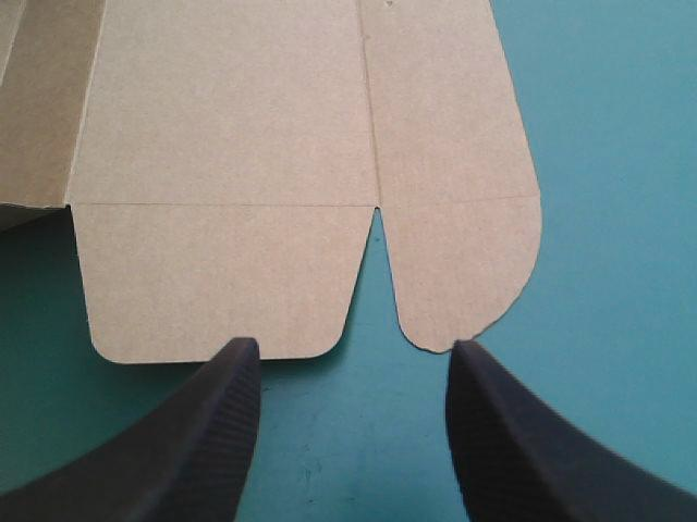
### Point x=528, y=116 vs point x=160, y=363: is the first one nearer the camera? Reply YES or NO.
NO.

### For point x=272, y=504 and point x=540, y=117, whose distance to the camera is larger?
point x=540, y=117

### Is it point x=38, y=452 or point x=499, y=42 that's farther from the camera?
point x=499, y=42

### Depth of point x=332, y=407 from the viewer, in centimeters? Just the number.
28.3

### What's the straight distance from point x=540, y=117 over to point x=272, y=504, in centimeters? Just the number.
28.4

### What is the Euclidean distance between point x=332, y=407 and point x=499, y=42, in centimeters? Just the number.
28.1

